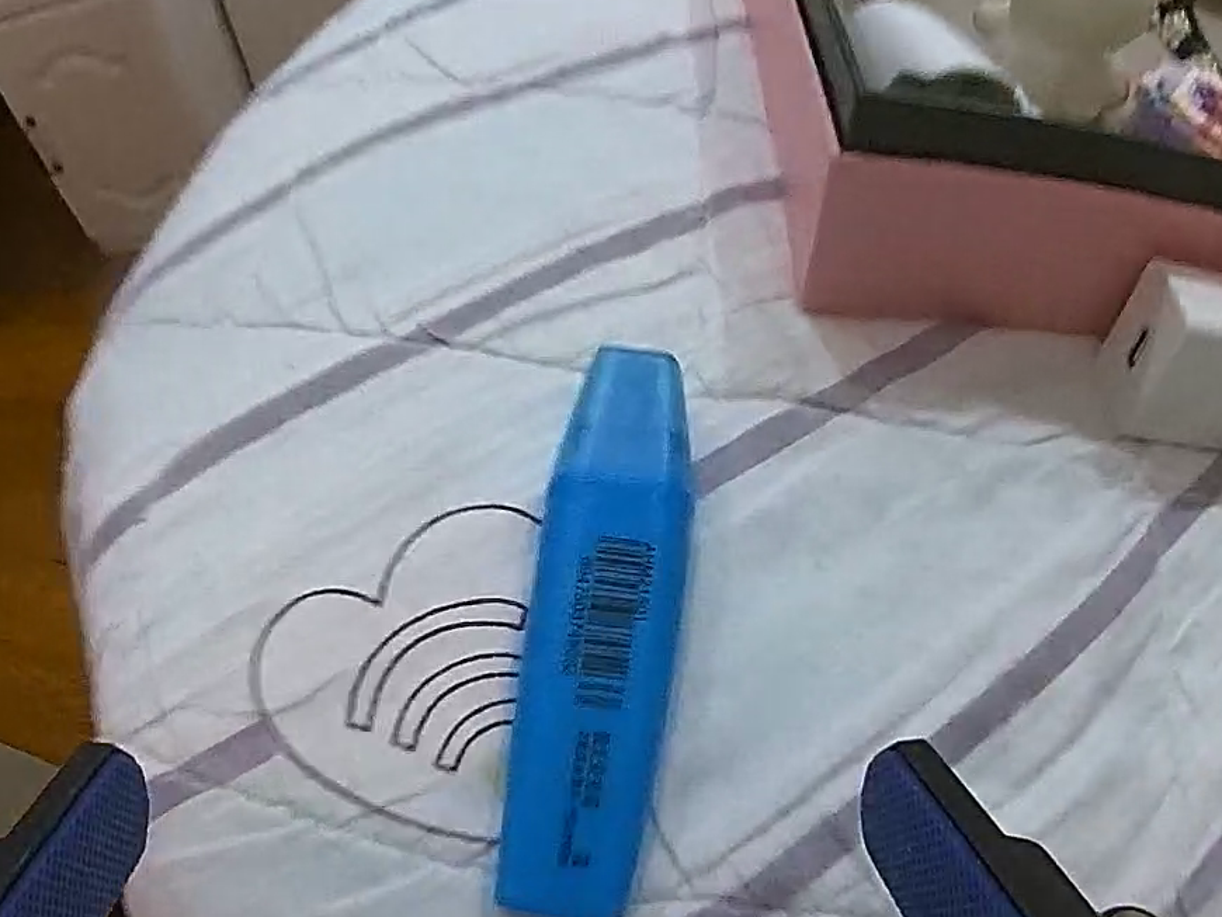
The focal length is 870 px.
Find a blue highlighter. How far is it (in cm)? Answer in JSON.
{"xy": [622, 490], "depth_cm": 14.6}
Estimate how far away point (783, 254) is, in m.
0.188
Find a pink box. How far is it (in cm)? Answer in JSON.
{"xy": [934, 211], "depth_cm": 15.0}
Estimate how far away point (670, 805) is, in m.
0.134
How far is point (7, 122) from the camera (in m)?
1.548
